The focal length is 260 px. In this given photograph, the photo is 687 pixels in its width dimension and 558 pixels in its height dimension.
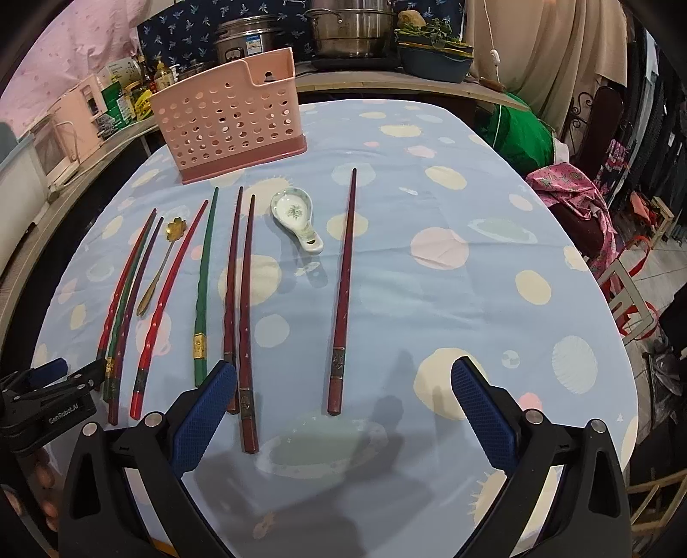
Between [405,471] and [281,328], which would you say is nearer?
[405,471]

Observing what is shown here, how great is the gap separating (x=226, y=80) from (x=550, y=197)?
986 mm

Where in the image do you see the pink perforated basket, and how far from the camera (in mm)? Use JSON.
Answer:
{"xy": [232, 115], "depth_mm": 249}

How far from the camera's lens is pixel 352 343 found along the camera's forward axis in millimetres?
164

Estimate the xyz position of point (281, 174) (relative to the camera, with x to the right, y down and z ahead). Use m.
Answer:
(-0.074, -0.132, 0.282)

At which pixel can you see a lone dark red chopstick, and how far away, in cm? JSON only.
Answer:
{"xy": [343, 292], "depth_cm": 18.3}

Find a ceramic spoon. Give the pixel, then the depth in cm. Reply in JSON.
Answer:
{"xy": [296, 214], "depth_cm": 23.4}

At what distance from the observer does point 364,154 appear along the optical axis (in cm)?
29.8

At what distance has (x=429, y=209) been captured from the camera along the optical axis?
0.232 metres

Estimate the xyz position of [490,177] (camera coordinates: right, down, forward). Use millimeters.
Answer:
(178, -137, 272)

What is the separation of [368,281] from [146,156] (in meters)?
0.784

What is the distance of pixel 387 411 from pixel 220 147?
341 millimetres

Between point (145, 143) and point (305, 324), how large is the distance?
2.559ft

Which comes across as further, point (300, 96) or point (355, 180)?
point (300, 96)

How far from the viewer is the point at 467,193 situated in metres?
0.247

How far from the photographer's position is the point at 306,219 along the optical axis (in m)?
0.228

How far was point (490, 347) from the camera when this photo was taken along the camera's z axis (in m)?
0.154

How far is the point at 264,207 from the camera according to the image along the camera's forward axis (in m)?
0.250

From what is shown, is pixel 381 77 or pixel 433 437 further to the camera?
pixel 381 77

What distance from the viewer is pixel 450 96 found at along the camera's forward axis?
0.569 meters
